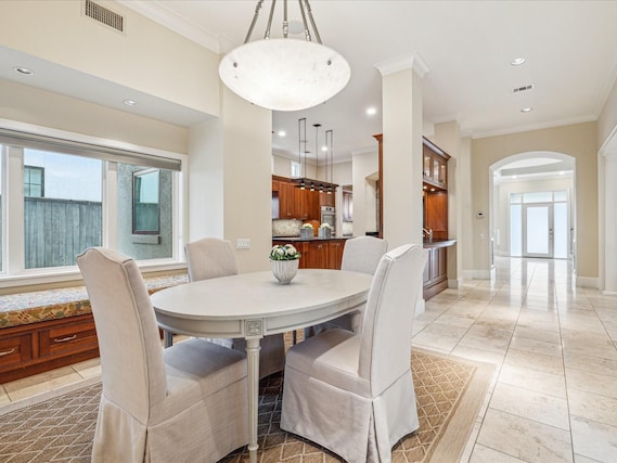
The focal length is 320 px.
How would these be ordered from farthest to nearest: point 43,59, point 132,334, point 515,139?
point 515,139 > point 43,59 > point 132,334

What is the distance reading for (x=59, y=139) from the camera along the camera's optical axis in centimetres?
300

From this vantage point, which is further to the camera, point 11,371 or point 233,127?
point 233,127

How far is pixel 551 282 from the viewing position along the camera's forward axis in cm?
656

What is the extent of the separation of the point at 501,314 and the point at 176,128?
4.77 metres

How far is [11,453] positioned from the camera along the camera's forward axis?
161cm

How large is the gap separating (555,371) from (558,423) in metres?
0.83

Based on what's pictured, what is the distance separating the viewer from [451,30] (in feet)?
10.9

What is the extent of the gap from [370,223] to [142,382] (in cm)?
761

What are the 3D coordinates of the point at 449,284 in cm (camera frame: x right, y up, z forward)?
(264, -100, 600)

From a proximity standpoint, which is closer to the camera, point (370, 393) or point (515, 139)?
point (370, 393)

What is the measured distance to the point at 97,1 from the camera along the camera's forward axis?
260 cm

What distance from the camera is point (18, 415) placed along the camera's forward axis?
76.6 inches

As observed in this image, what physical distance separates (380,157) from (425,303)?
7.44 feet

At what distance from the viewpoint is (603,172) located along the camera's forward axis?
5455 mm

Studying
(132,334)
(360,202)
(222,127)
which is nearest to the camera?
(132,334)

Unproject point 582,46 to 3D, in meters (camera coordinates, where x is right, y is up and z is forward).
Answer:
(3.08, 2.09, 3.62)

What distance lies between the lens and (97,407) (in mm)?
2047

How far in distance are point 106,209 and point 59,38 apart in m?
1.69

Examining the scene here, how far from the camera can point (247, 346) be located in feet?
4.86

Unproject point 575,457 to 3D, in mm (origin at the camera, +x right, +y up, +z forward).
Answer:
(1337, -1131, 1615)

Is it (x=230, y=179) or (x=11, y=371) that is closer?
(x=11, y=371)

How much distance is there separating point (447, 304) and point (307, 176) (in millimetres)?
5804
